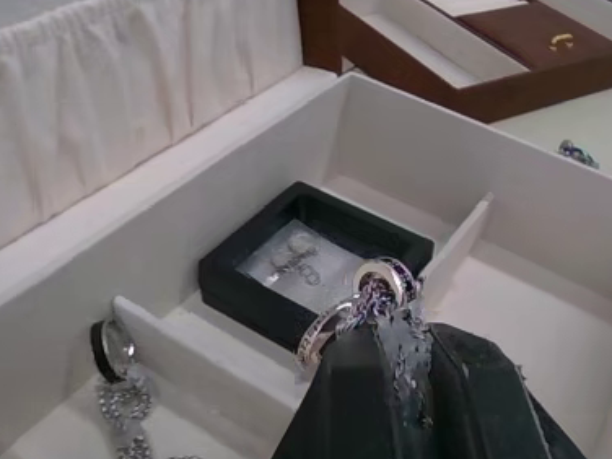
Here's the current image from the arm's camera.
Checking: how far is the spot at (321,20) from my camera right now? Round it. Reply in plain English. 30 cm from the camera.
What depth would a depth sensor at the camera report for the spot at (137,414)? Round it. Reply in plain English. 21 cm from the camera.
How far is the spot at (533,122) from me, looking through this camera? Round it. Reply in plain English. The spot at (533,122) sits about 40 cm away.
